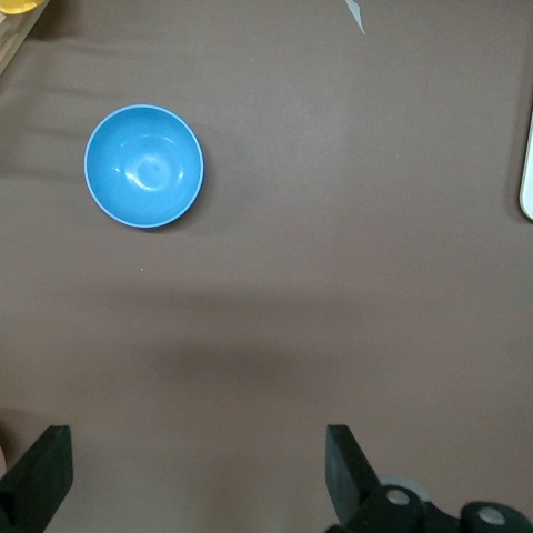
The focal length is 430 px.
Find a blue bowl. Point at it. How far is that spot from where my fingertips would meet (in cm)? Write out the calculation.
Where the fingertips would meet: at (200, 433), depth ≈ 16.4 cm
Blue bowl: at (143, 163), depth ≈ 52.0 cm
Ahead = object depth − fingertip depth = 52.0 − 16.4 = 35.6 cm
Right of the fingertips ≈ -9.1 cm
Down from the fingertips ≈ -19.3 cm
Distance = √(ahead² + right² + down²) = √(35.6² + (-9.1)² + (-19.3)²) = 41.5 cm
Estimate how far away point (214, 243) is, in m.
0.543
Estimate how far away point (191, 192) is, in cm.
50.0
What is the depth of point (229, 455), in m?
0.588
